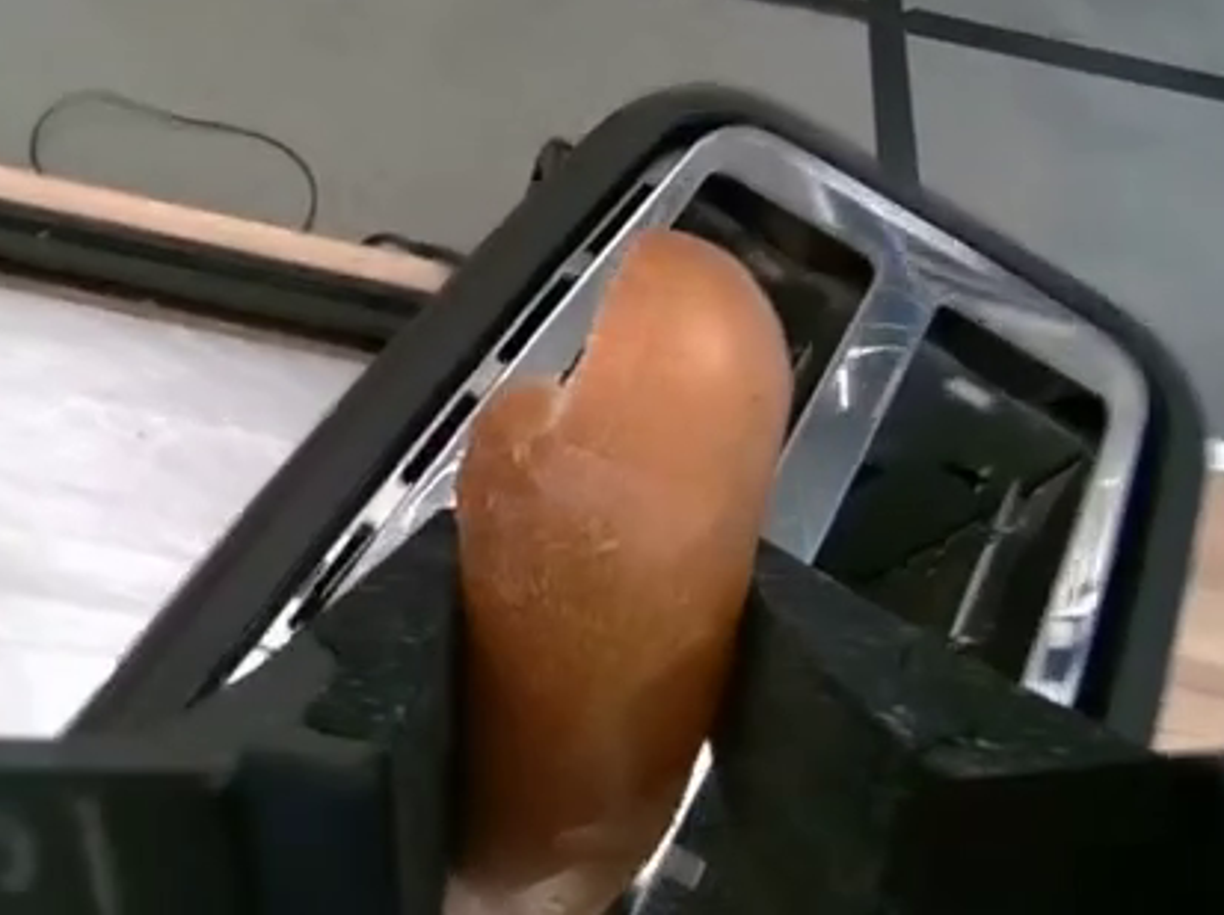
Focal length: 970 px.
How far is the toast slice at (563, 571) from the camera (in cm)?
8.4
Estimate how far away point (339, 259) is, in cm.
36.4
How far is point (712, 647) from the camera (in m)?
0.085
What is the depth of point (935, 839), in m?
0.059
